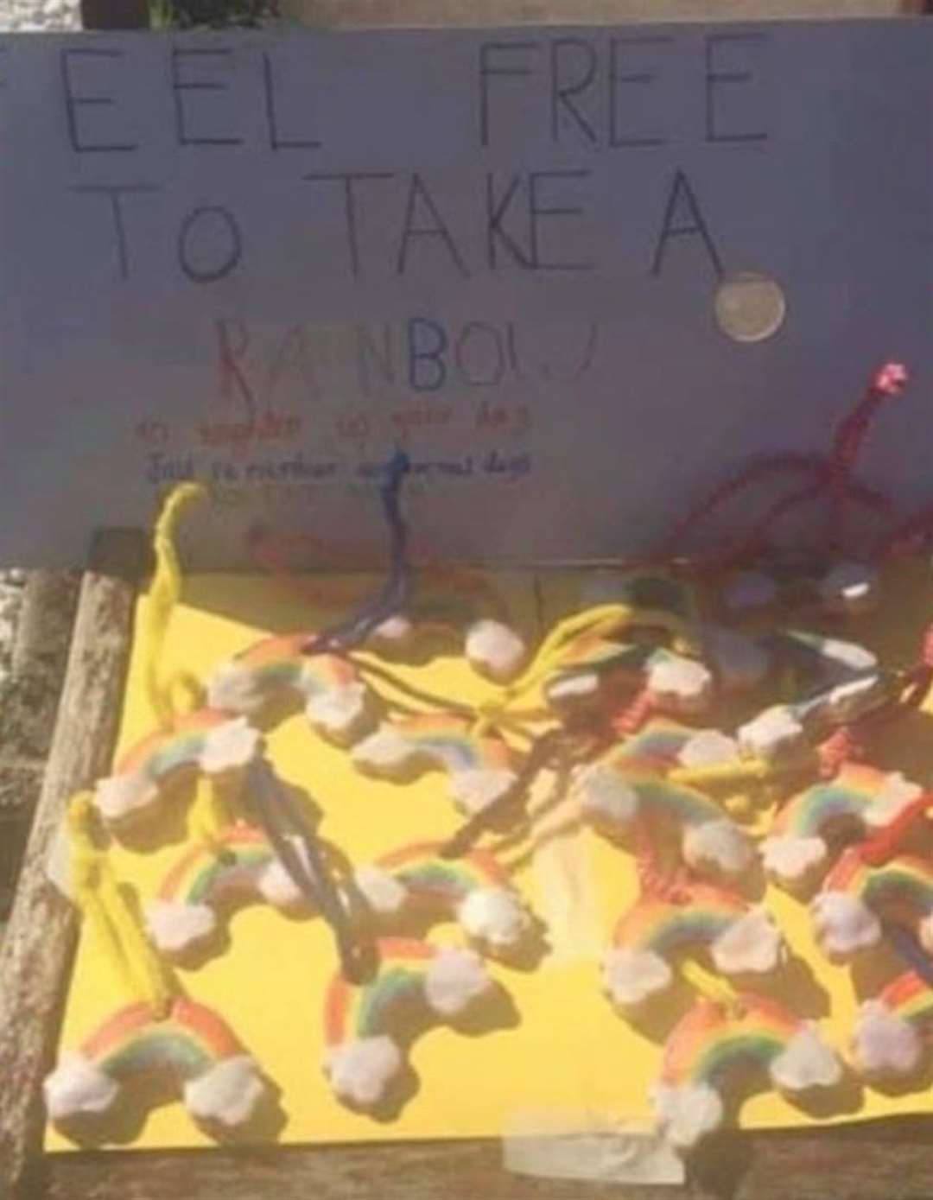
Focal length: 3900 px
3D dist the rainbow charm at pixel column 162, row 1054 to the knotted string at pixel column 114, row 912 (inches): 2
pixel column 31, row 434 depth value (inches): 41
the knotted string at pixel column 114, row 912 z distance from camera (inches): 37
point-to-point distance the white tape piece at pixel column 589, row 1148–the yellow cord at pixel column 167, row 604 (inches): 9
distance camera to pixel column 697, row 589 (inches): 42
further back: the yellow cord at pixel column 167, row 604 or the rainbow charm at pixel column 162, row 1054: yellow cord
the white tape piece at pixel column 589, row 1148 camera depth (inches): 35
